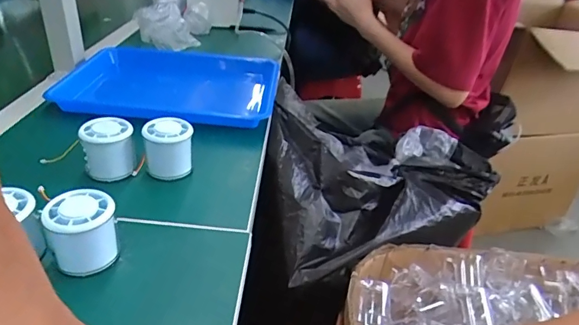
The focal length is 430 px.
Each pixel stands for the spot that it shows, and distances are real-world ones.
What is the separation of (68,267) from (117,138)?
6.03 inches

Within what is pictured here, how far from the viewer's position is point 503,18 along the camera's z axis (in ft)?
2.832

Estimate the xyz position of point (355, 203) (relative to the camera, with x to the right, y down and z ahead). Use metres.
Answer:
(0.115, 0.072, 0.760)

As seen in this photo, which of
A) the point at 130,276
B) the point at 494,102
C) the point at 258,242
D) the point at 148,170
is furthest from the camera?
the point at 494,102

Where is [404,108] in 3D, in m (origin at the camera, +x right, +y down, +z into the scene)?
(0.280, -0.131, 1.057)

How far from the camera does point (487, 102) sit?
3.284 ft

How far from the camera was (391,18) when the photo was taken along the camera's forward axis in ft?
4.243

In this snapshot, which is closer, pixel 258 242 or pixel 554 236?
pixel 258 242

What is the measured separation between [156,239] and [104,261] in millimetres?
52

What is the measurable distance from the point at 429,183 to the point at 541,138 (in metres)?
0.871

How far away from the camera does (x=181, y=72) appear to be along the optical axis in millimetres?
853

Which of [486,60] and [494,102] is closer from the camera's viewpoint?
[486,60]

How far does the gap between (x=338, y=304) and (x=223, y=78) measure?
467 mm

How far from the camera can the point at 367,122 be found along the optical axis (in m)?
1.212

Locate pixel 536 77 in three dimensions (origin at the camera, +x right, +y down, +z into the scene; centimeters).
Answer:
(95.2, -32.6, 167.2)

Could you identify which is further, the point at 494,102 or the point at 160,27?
the point at 494,102

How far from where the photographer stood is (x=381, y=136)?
40.93 inches

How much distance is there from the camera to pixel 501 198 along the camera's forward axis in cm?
159.9

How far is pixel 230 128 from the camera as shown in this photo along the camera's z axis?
0.639 metres

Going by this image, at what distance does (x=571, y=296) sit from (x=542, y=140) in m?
0.888

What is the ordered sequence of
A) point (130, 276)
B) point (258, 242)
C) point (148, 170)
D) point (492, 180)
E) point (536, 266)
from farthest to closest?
point (492, 180) → point (536, 266) → point (258, 242) → point (148, 170) → point (130, 276)

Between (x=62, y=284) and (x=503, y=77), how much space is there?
1.585m

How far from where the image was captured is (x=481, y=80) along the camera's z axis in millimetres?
975
